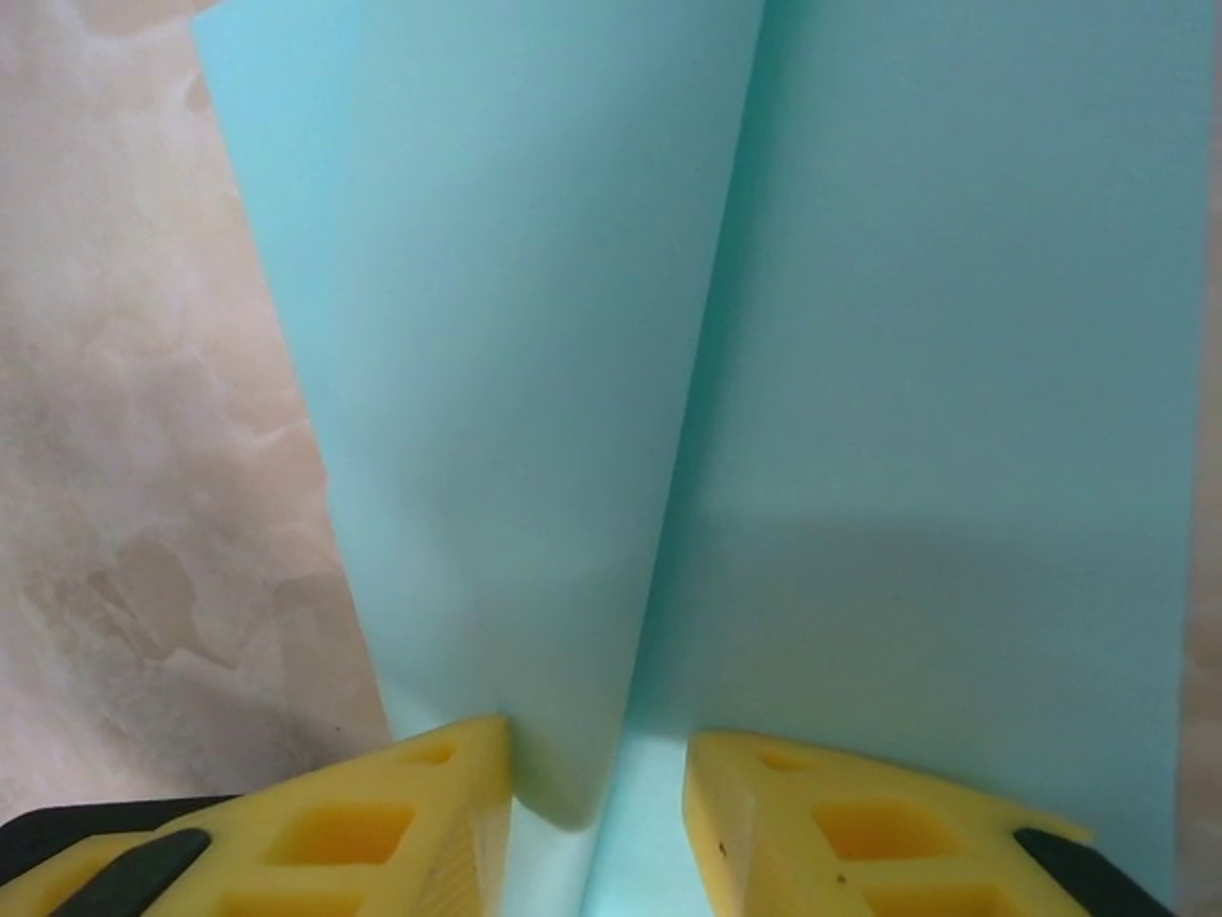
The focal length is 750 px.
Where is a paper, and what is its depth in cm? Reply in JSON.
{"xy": [923, 558], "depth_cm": 6.8}
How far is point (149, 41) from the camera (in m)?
0.093
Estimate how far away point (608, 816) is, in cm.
9.8
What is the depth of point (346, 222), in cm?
8.6
